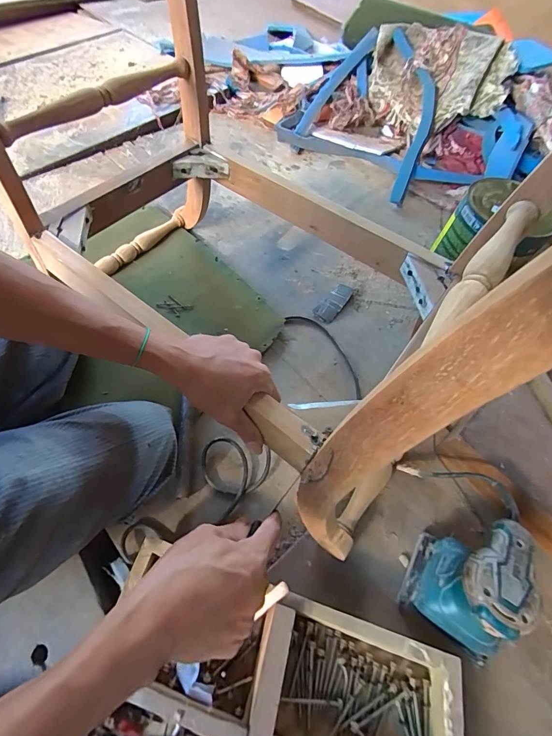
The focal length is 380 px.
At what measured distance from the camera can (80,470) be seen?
41.0cm

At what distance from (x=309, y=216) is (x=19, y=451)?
51.3cm

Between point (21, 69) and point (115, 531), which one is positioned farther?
point (21, 69)

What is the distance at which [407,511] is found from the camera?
61.1 cm

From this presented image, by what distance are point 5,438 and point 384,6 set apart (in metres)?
1.554

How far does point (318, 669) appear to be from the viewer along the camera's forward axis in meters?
0.479

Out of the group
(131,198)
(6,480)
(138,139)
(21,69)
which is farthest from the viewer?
(21,69)

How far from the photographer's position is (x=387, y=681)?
48.6cm

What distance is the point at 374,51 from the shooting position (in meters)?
1.088

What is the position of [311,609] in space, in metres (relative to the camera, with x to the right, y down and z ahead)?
(0.038, 0.273, 0.475)

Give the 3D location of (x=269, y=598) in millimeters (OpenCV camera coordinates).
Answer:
(-10, 255, 461)

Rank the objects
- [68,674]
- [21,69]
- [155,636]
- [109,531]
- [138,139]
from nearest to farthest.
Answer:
1. [68,674]
2. [155,636]
3. [109,531]
4. [138,139]
5. [21,69]

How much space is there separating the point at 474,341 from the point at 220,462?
48.3 centimetres

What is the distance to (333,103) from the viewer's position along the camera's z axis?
1.084 metres

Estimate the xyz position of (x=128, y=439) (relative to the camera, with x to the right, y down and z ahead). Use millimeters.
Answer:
(-181, 84, 463)

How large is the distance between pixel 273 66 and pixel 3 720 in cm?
152.3

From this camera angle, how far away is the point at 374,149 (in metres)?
1.071

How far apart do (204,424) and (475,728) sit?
0.477 meters

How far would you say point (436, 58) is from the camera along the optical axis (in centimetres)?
103.5

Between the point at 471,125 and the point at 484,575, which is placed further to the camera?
the point at 471,125

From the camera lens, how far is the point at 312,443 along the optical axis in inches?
15.25

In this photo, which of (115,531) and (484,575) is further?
(115,531)

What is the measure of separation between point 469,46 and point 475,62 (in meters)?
0.077
